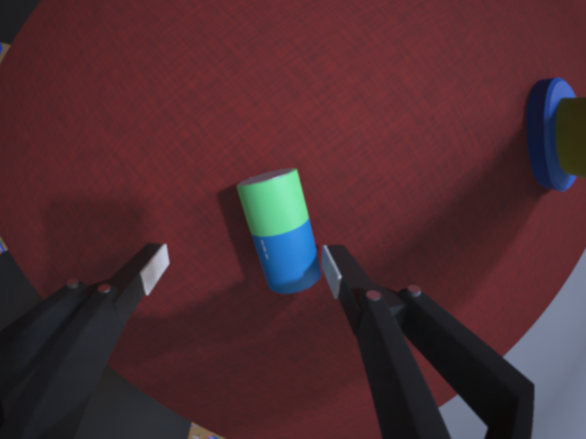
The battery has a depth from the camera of 9.8 cm.
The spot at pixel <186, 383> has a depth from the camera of 15.3 cm.
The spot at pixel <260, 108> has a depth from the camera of 11.2 cm.
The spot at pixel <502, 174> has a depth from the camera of 12.0 cm.
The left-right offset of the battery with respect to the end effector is 1.6 cm to the right.
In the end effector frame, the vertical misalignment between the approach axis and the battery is 1.7 cm up.
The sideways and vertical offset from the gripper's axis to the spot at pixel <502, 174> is 16.7 cm to the right and 3.8 cm up.
